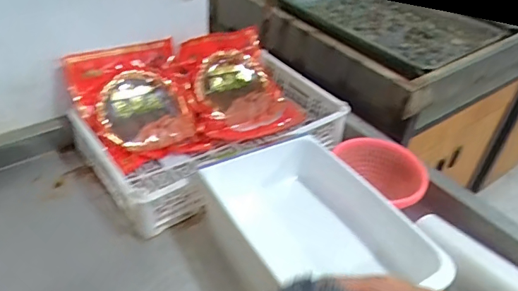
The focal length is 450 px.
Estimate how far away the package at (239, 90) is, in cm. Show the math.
Opposite edges: (215, 32), (260, 137)
Real size ≈ 23.7 cm
Size in pixels = √((260 - 215)² + (137 - 32)²) = 114 px
Depth = focal length · real size / size in pixels = 450 · 23.7 / 114 = 93.6 cm
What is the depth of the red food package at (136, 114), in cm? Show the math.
Opposite edges: (81, 52), (127, 174)
Real size ≈ 24.2 cm
Size in pixels = √((127 - 81)² + (174 - 52)²) = 130 px
Depth = focal length · real size / size in pixels = 450 · 24.2 / 130 = 83.8 cm
